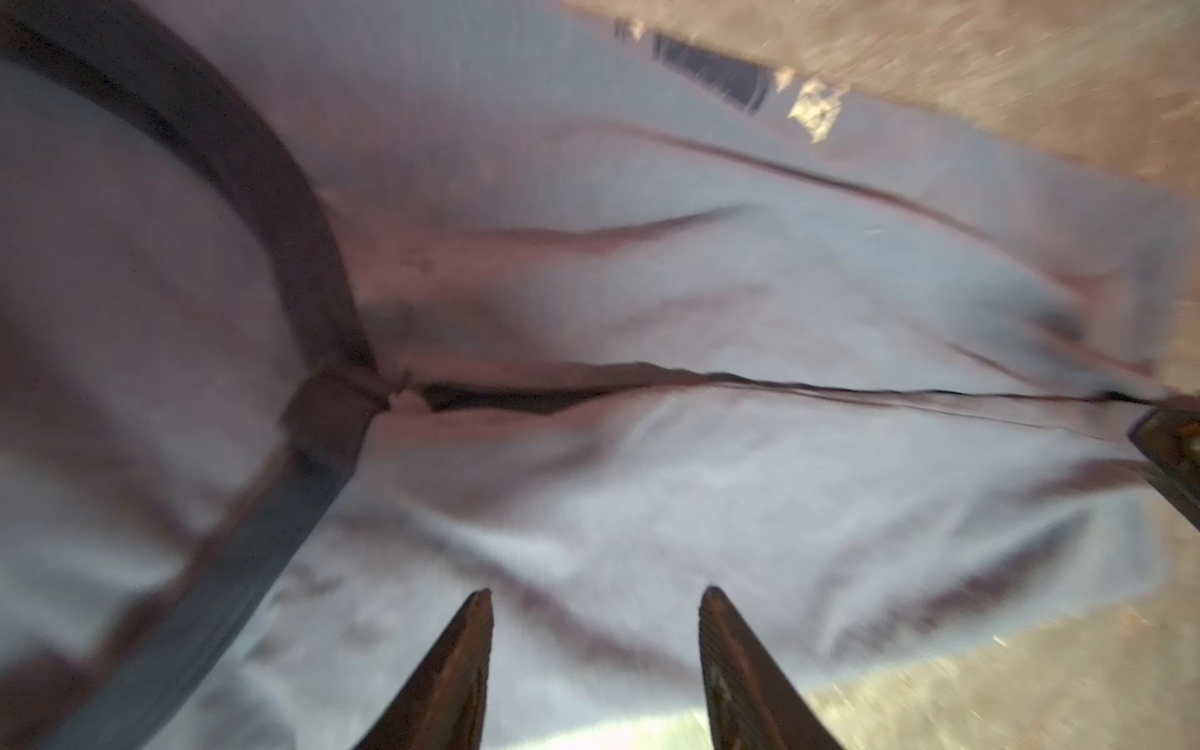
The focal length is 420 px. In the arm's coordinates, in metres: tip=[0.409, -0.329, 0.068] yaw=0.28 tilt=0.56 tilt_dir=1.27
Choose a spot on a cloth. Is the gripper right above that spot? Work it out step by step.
Cloth: pixel (597, 222)
Spot straight below the gripper: (543, 531)
Error right in the picture ≈ 0.020 m
Error up in the picture ≈ 0.100 m
Picture right, in the arm's axes = (cos(yaw), sin(yaw)) = (cos(0.28), sin(0.28)) = (0.961, 0.276)
Picture up, in the arm's axes = (-sin(yaw), cos(yaw)) = (-0.276, 0.961)
Move = error right * picture right + error up * picture up = 0.020 * (0.961, 0.276) + 0.100 * (-0.276, 0.961) = (-0.008, 0.102) m
New position = tip + move = (0.409, -0.329) + (-0.008, 0.102) = (0.401, -0.227) m
Distance to move = sqrt((-0.008)^2 + 0.102^2) = 0.102 m
Lined up (within 0.02 m)? 0.102 >= 0.02, so no
